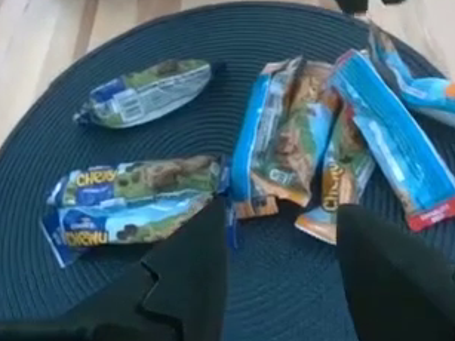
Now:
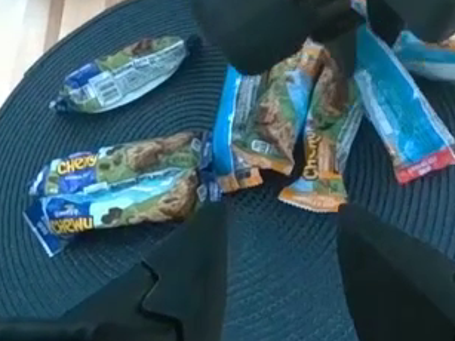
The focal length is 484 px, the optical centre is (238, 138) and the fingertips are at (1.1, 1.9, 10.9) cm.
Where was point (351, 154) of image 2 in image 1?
[366, 196]
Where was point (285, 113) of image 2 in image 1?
[305, 144]
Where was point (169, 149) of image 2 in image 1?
[188, 170]
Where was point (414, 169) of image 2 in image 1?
[426, 217]
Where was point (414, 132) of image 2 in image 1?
[427, 179]
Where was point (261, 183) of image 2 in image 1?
[277, 212]
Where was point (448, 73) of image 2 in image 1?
out of view
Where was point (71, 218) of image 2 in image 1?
[87, 231]
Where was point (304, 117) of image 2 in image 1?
[323, 151]
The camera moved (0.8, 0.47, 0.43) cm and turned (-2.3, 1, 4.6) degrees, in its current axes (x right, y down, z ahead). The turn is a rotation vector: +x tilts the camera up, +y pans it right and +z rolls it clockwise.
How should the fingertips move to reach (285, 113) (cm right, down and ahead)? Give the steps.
Same point in image 1: (305, 144)
Lens distortion: small
With the camera's turn undone = (305, 144) rotated by (2.3, -1, -4.6) degrees = (296, 120)
Disparity in x = 296 - 285 = 11 px
Pixels from centre = 296 - 238 = 58 px
Depth = (focal length * move right - pixels from centre * move ahead) / disparity = (484 * 0.8 - 58 * 0.43) / 11 = (387.2 - 24.94) / 11 = 362.26 / 11 = 32.9 cm
Right of the camera = (x - centre x) * depth / focal length = (285 - 238) * 32.9 / 484 = 3.2 cm
Down from the camera = (y - centre y) * depth / focal length = (113 - 138) * 32.9 / 484 = -1.7 cm
Offset = (right, down, depth) - fingertips = (3.2, -1.7, 32.9) - (1.1, 1.9, 10.9) = (2.1, -3.6, 22.0) cm
Between the fingers? no
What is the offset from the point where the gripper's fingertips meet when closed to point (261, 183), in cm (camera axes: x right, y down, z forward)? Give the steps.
Same point in image 1: (277, 212)
Lens distortion: small
With the camera's turn undone = (277, 212) rotated by (2.3, -1, -4.6) degrees = (273, 189)
Disparity in x = 273 - 261 = 12 px
Pixels from centre = 273 - 238 = 35 px
Depth = (focal length * move right - pixels from centre * move ahead) / disparity = (484 * 0.8 - 35 * 0.43) / 12 = (387.2 - 15.05) / 12 = 372.15 / 12 = 31.0 cm
Right of the camera = (x - centre x) * depth / focal length = (261 - 238) * 31.0 / 484 = 1.5 cm
Down from the camera = (y - centre y) * depth / focal length = (183 - 138) * 31.0 / 484 = 2.9 cm
Offset = (right, down, depth) - fingertips = (1.5, 2.9, 31.0) - (1.1, 1.9, 10.9) = (0.4, 1.0, 20.1) cm
Between the fingers? no
